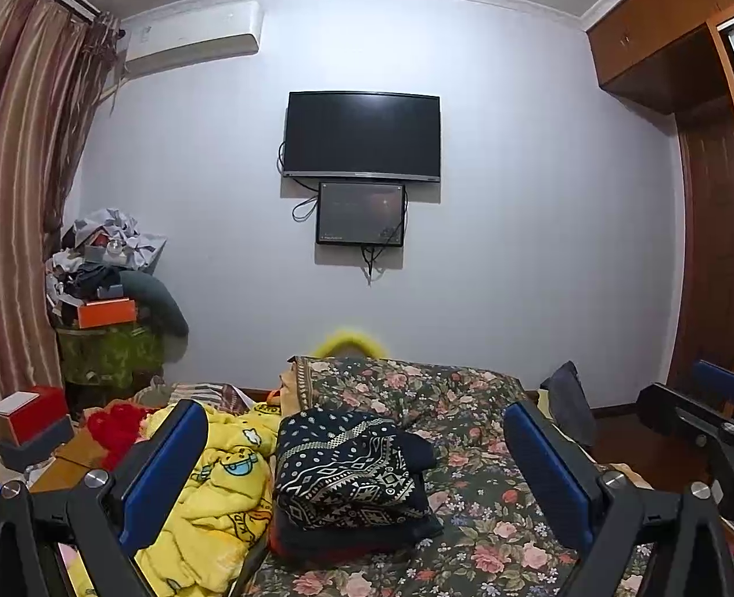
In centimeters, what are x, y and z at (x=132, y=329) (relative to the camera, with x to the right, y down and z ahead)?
(-106.2, 14.1, 136.0)

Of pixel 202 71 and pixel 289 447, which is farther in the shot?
pixel 202 71

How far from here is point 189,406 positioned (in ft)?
0.350

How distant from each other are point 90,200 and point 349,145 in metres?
1.554

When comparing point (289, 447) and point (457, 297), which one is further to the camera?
point (457, 297)

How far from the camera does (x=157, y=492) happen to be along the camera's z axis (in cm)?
7.5

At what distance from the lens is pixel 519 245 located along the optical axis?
1659 millimetres

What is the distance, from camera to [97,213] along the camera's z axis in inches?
54.56

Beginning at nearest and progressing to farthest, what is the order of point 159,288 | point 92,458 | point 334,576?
point 334,576 → point 92,458 → point 159,288

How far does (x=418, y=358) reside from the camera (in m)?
1.731

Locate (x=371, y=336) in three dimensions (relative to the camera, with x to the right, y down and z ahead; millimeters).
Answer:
(24, 181, 1713)

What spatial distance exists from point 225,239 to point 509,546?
1670 millimetres

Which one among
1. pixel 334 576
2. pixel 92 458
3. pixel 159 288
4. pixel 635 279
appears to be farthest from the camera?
pixel 635 279

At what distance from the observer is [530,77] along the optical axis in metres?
1.530

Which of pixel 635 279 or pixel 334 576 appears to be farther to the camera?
pixel 635 279

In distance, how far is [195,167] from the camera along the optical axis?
1.583 m

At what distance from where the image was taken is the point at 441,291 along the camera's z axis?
66.45 inches

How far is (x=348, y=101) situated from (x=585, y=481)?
172.7cm

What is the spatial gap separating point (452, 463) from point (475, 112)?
5.290ft

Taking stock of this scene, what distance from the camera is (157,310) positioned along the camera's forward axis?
1489mm

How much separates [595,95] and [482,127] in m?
0.861

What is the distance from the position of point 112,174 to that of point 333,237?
4.488ft

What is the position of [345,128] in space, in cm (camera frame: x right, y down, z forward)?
(-9.6, -78.3, 150.8)
